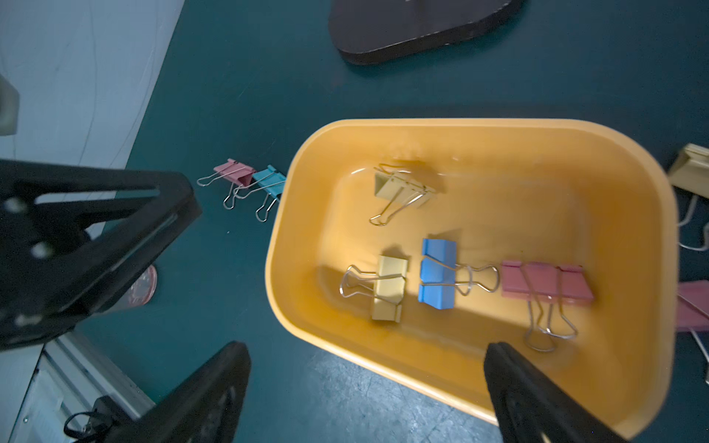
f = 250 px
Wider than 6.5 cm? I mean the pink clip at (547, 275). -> No.
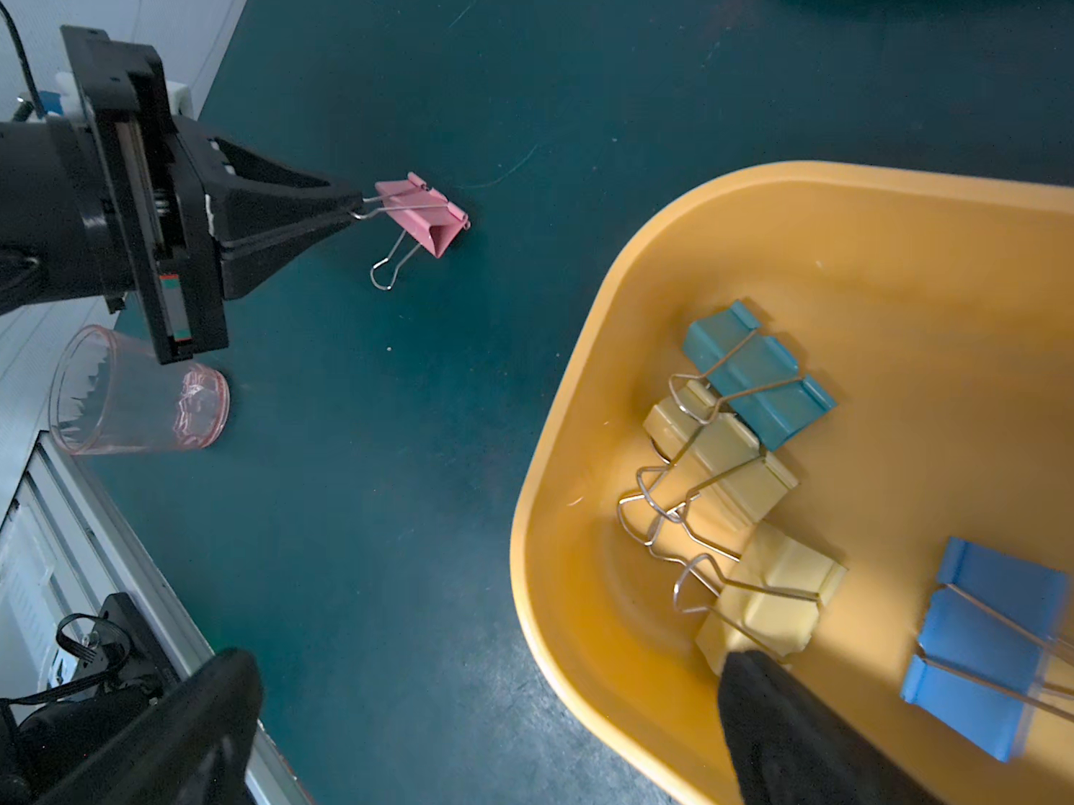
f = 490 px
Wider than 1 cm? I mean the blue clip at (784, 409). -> Yes.
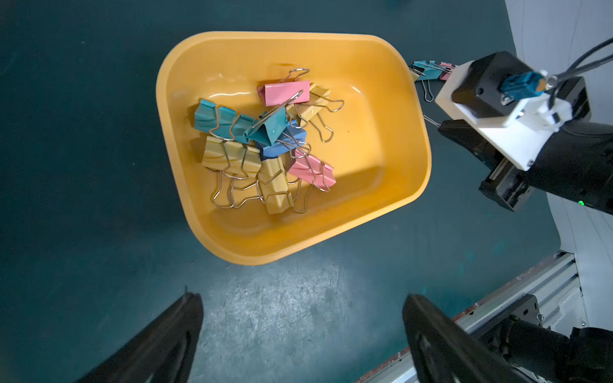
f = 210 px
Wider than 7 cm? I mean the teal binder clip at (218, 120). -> No.
